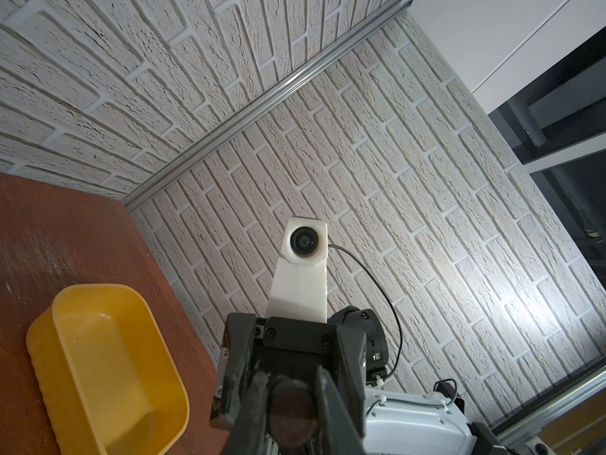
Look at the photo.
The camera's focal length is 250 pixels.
Question: Depth to the spot at (266, 73), please.
Answer: 26 inches

Question: Compute the depth of the spot at (3, 336) in camera coordinates.
Answer: 12 inches

Question: Which is closest to the camera between the spot at (414, 62) and the spot at (254, 393)?
Answer: the spot at (254, 393)

Question: Estimate how far from the lens the spot at (22, 374) is.
Answer: 11 inches

Question: I want to know how far the spot at (167, 204) is from the spot at (254, 393).
Answer: 30 inches

Question: Tell me if the spot at (167, 204) is beyond 20 inches from the camera. (yes/no)
Answer: yes

